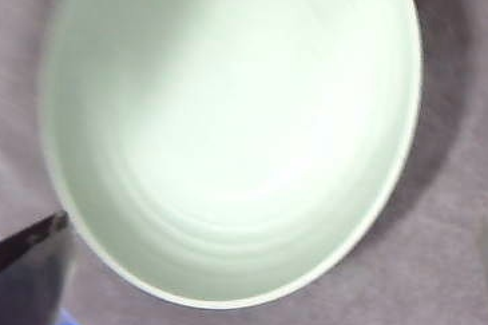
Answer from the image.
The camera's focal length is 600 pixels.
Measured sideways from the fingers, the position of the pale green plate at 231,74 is 22 mm to the left.
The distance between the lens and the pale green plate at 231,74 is 285 mm.
